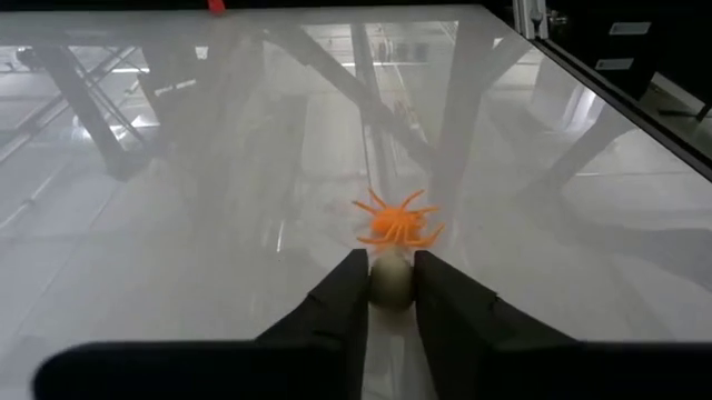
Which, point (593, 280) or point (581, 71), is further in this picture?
point (581, 71)

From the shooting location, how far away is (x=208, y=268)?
0.12 metres

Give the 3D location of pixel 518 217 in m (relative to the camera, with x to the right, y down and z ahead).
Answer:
(0.063, 0.005, 0.142)

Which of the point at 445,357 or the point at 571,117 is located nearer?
the point at 445,357

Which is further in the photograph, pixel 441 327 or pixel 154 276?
pixel 154 276

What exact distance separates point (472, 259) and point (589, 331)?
0.04 m

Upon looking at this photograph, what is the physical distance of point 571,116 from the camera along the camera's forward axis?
0.20 metres

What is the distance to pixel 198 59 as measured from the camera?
26.3 centimetres

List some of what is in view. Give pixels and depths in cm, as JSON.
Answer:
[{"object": "small round tan trinket", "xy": [388, 282], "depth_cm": 10.8}, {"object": "orange spider trinket", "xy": [397, 222], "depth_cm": 13.7}]

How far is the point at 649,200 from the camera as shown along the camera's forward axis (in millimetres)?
150

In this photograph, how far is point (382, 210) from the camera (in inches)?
5.67

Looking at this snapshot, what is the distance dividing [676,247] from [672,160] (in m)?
0.07

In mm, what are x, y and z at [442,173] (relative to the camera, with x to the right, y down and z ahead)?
(37, -13, 162)

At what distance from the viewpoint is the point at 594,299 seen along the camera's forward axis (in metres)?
0.11

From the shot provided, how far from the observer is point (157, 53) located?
0.27 meters

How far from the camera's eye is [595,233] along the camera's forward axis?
0.443ft

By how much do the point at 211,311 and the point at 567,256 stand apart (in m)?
0.12

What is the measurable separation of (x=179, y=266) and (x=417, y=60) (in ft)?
0.71
